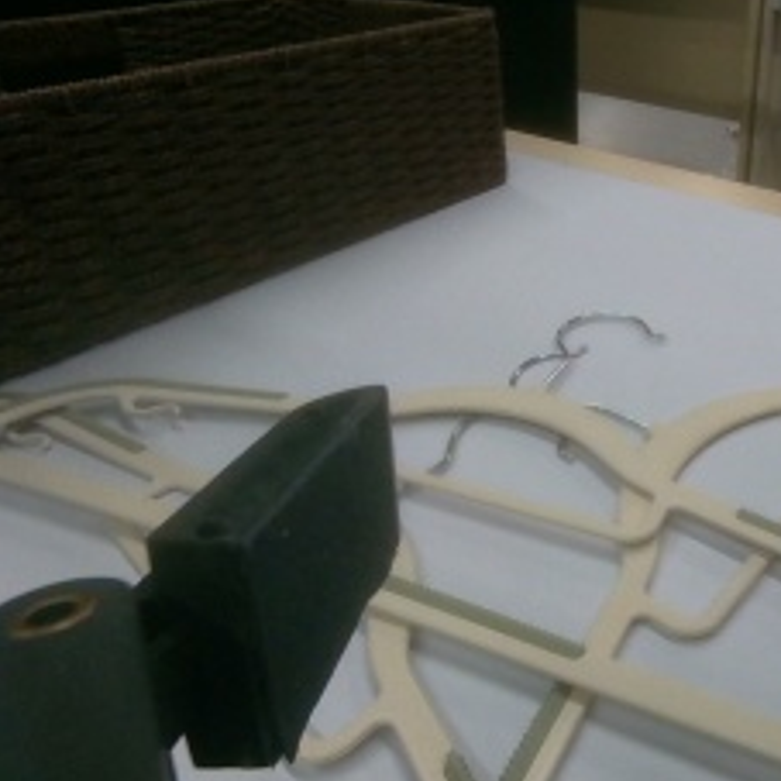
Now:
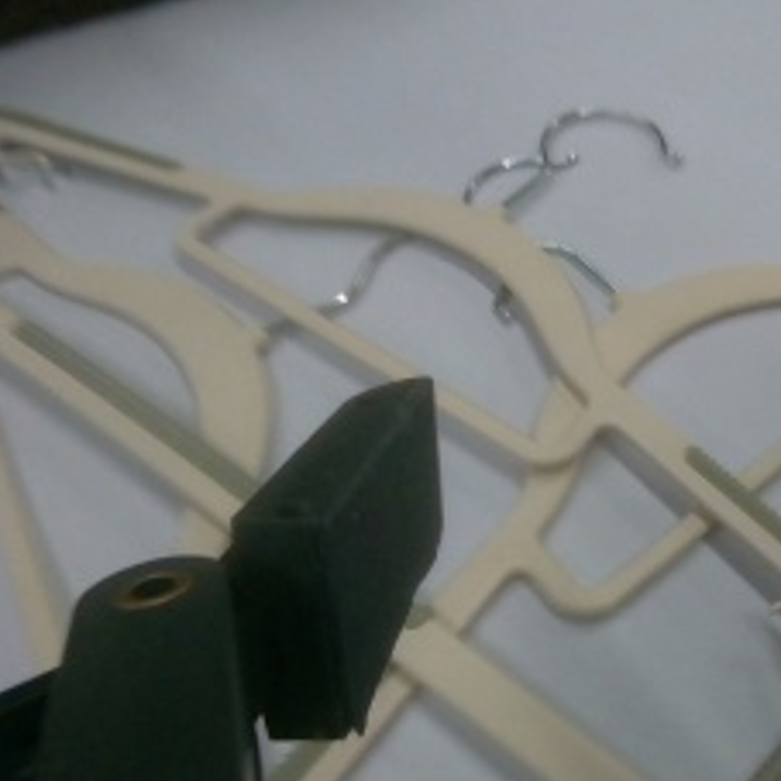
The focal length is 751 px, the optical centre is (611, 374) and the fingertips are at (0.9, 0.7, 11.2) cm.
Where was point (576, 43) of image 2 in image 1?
[560, 274]
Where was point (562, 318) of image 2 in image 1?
[614, 447]
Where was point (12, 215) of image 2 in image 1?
[154, 451]
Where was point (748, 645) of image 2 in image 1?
out of view
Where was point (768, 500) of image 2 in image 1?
out of view
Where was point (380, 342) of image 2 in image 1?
[480, 485]
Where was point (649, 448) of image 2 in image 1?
[709, 517]
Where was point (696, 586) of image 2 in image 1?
[771, 604]
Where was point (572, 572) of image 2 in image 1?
[679, 610]
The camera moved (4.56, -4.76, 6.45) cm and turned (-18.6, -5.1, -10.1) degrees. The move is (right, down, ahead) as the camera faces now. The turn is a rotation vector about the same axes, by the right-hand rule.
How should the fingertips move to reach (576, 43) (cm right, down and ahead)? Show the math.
Match in image 1: (560, 274)
Lens distortion: small
With the camera's turn undone = (560, 274) rotated by (18.6, 5.1, 10.1) degrees = (669, 4)
Parallax in x = 669 - 576 = 93 px
Pixels from centre = 669 - 611 = 58 px
Depth = (focal length * move right - pixels from centre * move ahead) / parallax = (751 * 4.56 - 58 * 6.45) / 93 = (3424.56 - 374.1) / 93 = 3050.46 / 93 = 32.8 cm
Right of the camera = (x - centre x) * depth / focal length = (576 - 611) * 32.8 / 751 = -1.5 cm
Down from the camera = (y - centre y) * depth / focal length = (43 - 374) * 32.8 / 751 = -14.5 cm
From the fingertips = (right, down, depth) - fingertips = (-1.5, -14.5, 32.8) - (0.9, 0.7, 11.2) = (-2.4, -15.2, 21.6) cm
Between the fingers? no
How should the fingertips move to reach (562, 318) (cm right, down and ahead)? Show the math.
Match in image 1: (614, 447)
Lens distortion: small
With the camera's turn undone = (614, 447) rotated by (18.6, 5.1, 10.1) degrees = (691, 206)
Parallax in x = 691 - 562 = 129 px
Pixels from centre = 691 - 611 = 80 px
Depth = (focal length * move right - pixels from centre * move ahead) / parallax = (751 * 4.56 - 80 * 6.45) / 129 = (3424.56 - 516) / 129 = 2908.56 / 129 = 22.5 cm
Right of the camera = (x - centre x) * depth / focal length = (562 - 611) * 22.5 / 751 = -1.5 cm
Down from the camera = (y - centre y) * depth / focal length = (318 - 374) * 22.5 / 751 = -1.7 cm
From the fingertips = (right, down, depth) - fingertips = (-1.5, -1.7, 22.5) - (0.9, 0.7, 11.2) = (-2.4, -2.4, 11.3) cm
Between the fingers? no
